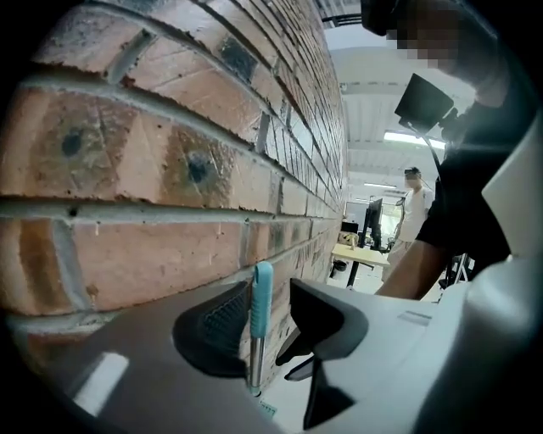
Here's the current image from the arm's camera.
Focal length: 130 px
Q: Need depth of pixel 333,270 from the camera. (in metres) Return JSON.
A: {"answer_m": 2.25}
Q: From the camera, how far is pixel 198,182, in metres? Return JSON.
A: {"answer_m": 0.07}
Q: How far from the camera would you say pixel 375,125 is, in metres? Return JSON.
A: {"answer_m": 1.72}
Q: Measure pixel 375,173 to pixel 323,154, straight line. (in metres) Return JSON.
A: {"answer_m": 4.48}
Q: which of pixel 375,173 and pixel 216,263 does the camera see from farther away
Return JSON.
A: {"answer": "pixel 375,173"}
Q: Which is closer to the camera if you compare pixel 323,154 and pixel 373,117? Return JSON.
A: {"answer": "pixel 323,154"}
